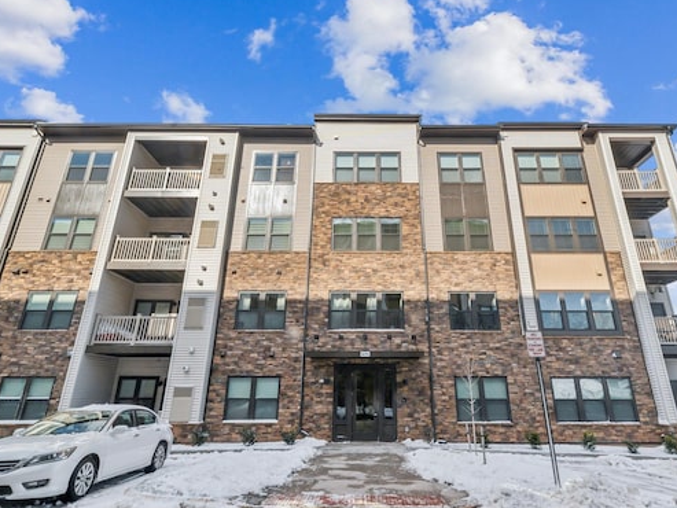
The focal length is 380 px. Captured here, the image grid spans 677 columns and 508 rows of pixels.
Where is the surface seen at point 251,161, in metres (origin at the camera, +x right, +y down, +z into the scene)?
(-4.10, -4.48, 18.72)

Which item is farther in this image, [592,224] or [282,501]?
[592,224]

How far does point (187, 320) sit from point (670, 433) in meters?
18.5

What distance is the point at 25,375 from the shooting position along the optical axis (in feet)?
50.3

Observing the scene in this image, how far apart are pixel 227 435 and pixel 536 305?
13.0 meters

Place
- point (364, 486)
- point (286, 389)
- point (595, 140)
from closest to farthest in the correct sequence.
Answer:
1. point (364, 486)
2. point (286, 389)
3. point (595, 140)

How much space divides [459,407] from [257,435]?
758cm

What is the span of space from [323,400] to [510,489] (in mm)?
9050

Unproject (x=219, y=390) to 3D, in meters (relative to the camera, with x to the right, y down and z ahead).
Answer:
(-4.50, 5.23, 14.92)

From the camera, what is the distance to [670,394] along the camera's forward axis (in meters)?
13.2

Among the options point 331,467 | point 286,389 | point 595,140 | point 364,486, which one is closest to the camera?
point 364,486

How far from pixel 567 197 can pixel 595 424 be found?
949 centimetres

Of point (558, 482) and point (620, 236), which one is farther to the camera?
point (620, 236)

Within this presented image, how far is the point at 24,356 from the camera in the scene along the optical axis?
1557 centimetres

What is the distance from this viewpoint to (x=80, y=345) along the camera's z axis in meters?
15.4

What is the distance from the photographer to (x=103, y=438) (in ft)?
24.7

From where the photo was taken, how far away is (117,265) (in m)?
16.4

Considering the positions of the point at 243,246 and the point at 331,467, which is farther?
the point at 243,246

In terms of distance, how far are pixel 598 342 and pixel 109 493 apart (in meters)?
16.0

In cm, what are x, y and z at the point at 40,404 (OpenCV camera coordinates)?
(-1104, 561, 1502)

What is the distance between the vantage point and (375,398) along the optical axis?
14.6 meters

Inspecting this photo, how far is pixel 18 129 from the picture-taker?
19.2 metres

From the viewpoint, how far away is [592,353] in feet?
46.4
